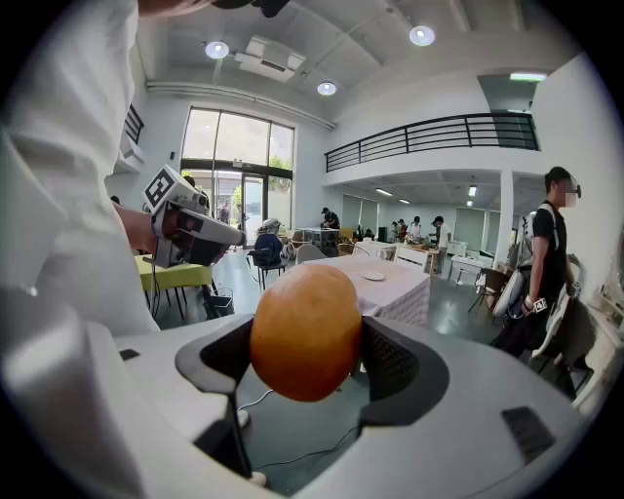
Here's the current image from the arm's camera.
- 3 m — is the spot at x=180, y=295 closer than that to the camera?
- yes
- Is the food at pixel x=305, y=331 at less than 0.18 m from the camera?
- yes
- Checking: how far is the spot at x=245, y=207 from my camera right now (m)? Answer in a sentence.
- Along the camera's viewing axis, the spot at x=245, y=207 is 4.28 m out.
- I need the depth offset of the spot at x=192, y=172 relative to the spot at x=205, y=291, please. Measure in m. Answer in a sentence.
- The range offset of the spot at x=192, y=172 beyond the spot at x=205, y=291 is 2.20 m.
- is the spot at x=382, y=311 closer than 0.24 m to the camera
- no
- Which of these two is further from the camera: the spot at x=240, y=153, the spot at x=305, y=170? Answer in a sentence.
- Ranking the spot at x=240, y=153 and the spot at x=305, y=170 by depth, the farther comes out as the spot at x=305, y=170.
